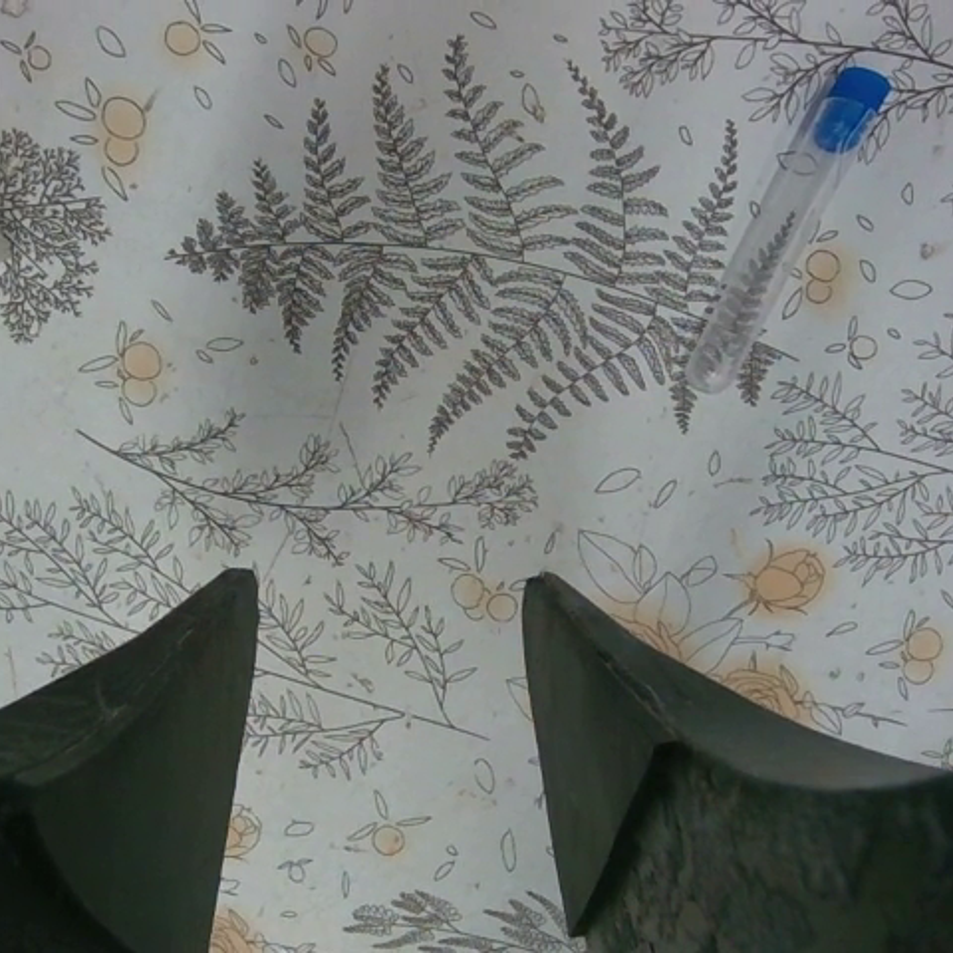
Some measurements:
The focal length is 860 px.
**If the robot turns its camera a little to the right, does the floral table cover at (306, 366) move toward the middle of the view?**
no

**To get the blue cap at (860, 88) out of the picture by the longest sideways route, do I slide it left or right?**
left

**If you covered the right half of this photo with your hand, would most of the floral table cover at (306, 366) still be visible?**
yes

